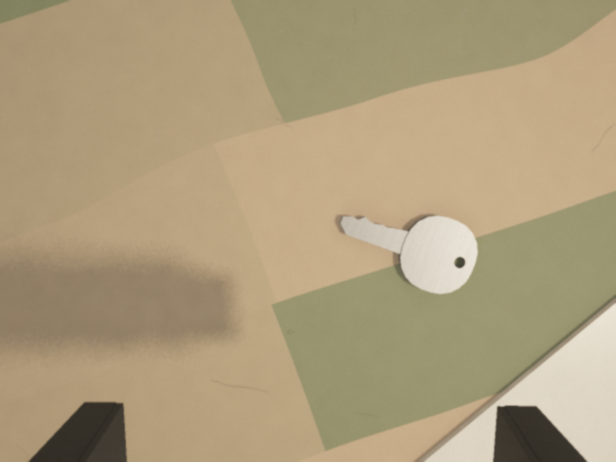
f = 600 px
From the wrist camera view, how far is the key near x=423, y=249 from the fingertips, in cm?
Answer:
9.4 cm.
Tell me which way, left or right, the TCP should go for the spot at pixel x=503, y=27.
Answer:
Right.
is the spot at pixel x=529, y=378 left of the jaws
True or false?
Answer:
False.
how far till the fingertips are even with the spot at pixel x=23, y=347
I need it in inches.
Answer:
2.8 in.
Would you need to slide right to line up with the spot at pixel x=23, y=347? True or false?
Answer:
False.
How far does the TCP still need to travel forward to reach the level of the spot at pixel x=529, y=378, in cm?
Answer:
8.5 cm.
